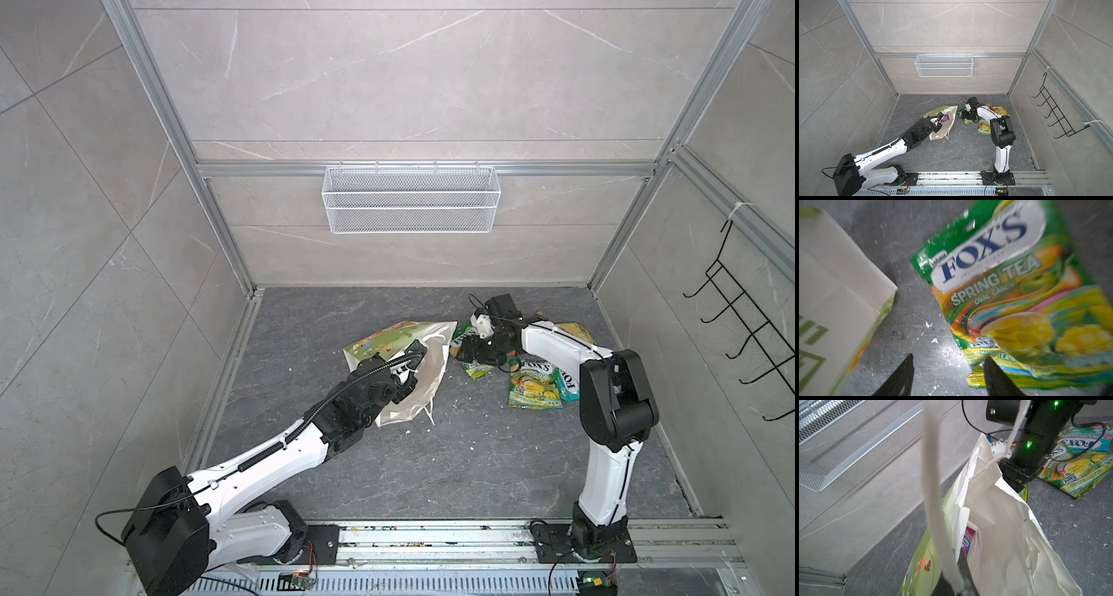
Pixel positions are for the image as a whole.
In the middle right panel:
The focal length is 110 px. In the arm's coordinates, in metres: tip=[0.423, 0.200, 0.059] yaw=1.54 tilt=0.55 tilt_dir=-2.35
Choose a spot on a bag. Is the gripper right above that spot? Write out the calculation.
Bag: pixel (833, 285)
Going straight down, the gripper lands at: (958, 344)
Offset right in the picture ≈ -0.118 m
Offset up in the picture ≈ 0.060 m
Picture right, in the arm's axes = (cos(yaw), sin(yaw)) = (cos(1.54), sin(1.54)) = (0.031, 1.000)
Picture up, in the arm's axes = (-sin(yaw), cos(yaw)) = (-1.000, 0.031)
Move = offset right × picture right + offset up × picture up = -0.118 × (0.031, 1.000) + 0.060 × (-1.000, 0.031) = (-0.064, -0.116) m
Goal = tip + move = (0.423, 0.200) + (-0.064, -0.116) = (0.359, 0.084) m
Distance to move = √((-0.064)² + (-0.116)²) = 0.132 m
Lined up (within 0.02 m)? 0.132 ≥ 0.02, so no
